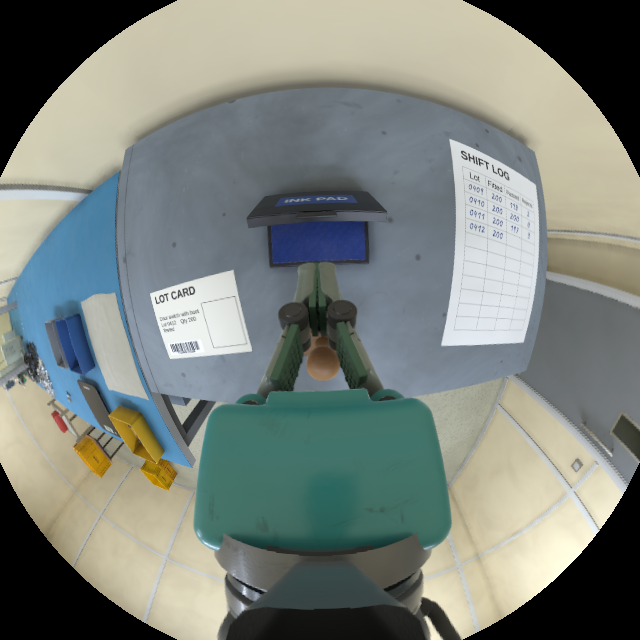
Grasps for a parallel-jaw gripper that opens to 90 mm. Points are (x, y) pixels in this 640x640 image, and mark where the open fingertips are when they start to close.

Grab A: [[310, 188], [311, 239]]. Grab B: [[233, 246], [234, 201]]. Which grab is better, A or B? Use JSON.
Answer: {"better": "A", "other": "misses"}

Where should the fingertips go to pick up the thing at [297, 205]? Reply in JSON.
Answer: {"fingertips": [[315, 189], [317, 238]]}

